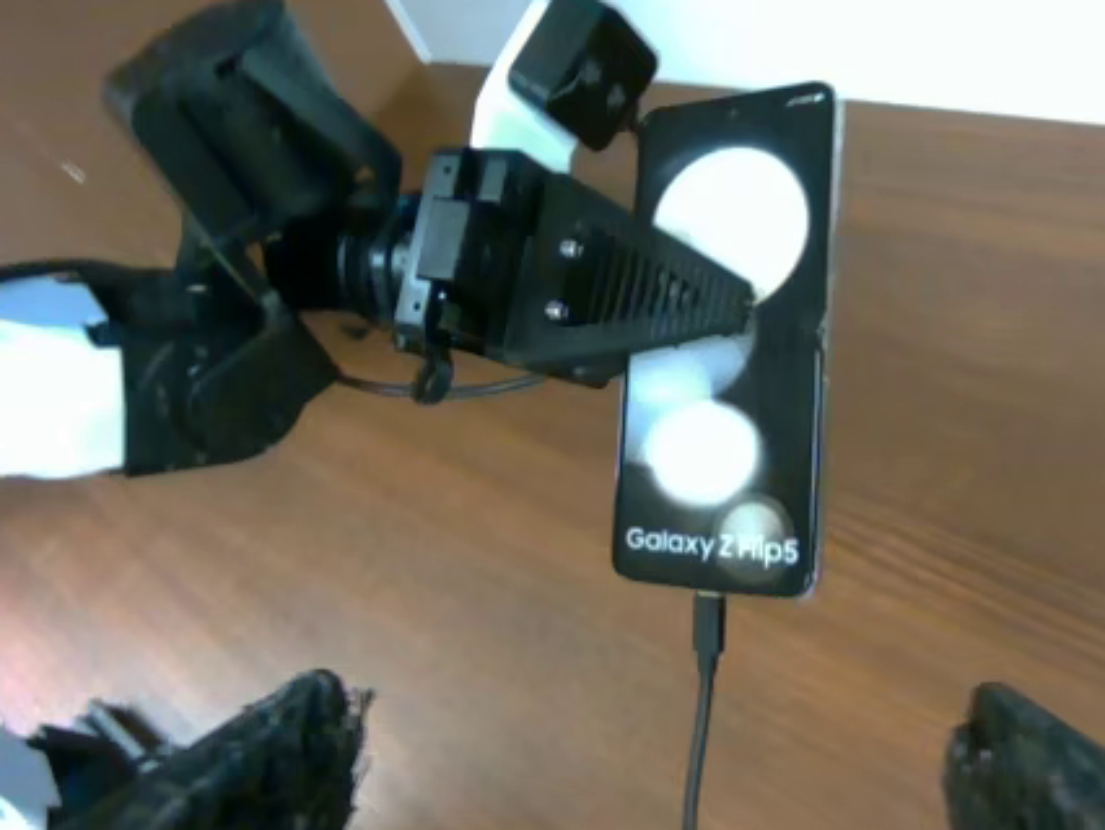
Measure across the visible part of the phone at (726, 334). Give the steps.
Real size ≈ 16.2 cm
Opposite edges: (714, 590), (738, 97)
Apparent size = √((738 - 714)² + (590 - 97)²) = 494 px
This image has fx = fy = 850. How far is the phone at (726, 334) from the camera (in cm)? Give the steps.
Depth = focal length · real size / apparent size = 850 · 16.2 / 494 = 27.9 cm
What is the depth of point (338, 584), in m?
0.61
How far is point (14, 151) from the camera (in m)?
0.76
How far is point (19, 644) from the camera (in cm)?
67.3
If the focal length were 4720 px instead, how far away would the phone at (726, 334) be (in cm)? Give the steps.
Depth = focal length · real size / apparent size = 4720 · 16.2 / 494 = 154.8 cm
